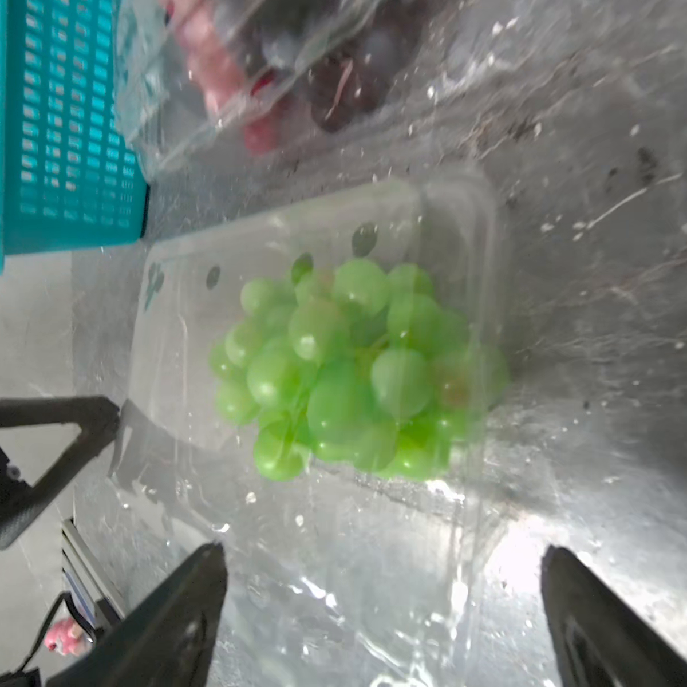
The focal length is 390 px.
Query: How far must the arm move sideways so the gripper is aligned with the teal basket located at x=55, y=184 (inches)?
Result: left: 10.2 inches
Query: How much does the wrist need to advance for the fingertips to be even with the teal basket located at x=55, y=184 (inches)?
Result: 10.0 inches
